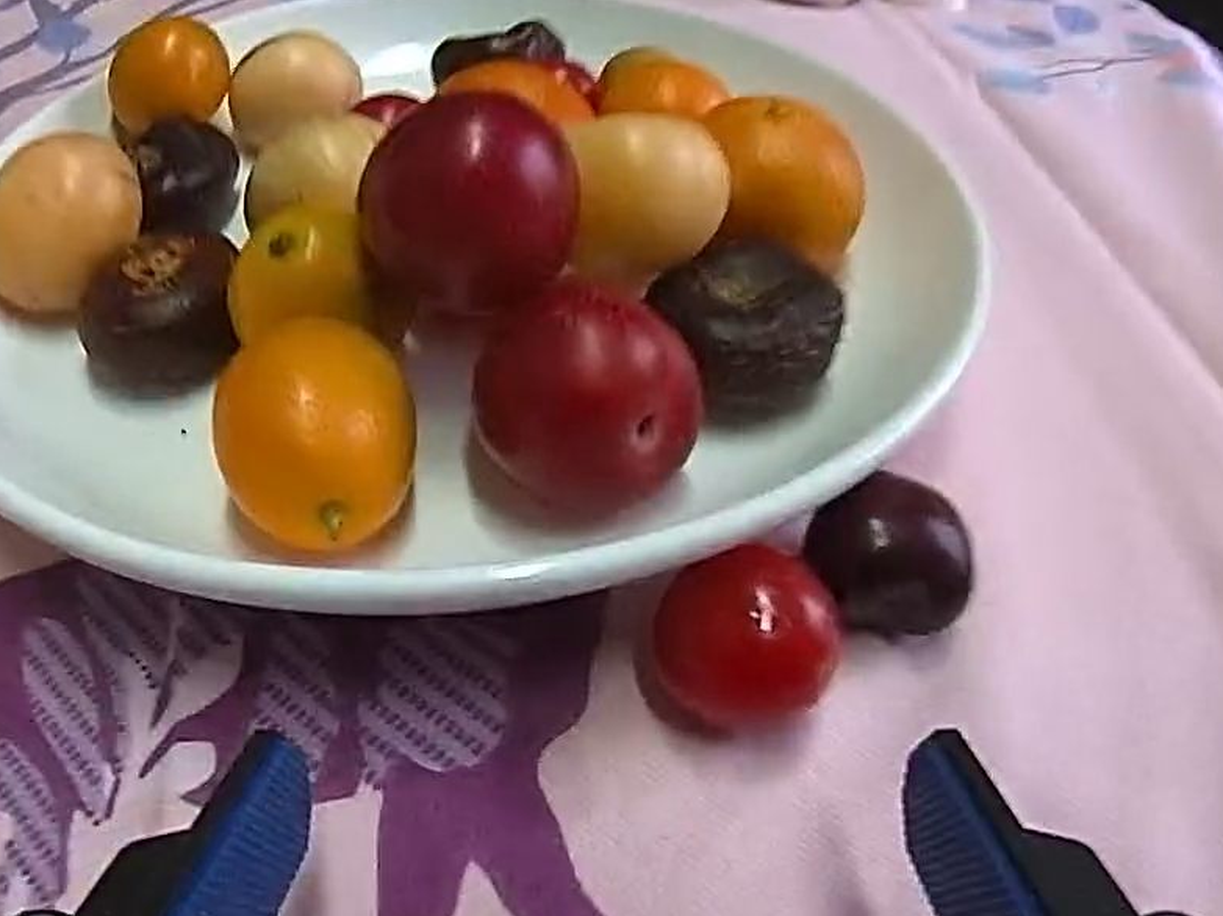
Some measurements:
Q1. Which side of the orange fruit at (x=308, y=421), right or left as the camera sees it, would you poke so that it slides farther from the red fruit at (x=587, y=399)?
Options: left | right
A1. right

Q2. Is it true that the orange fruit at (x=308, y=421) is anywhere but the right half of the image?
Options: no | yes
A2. yes

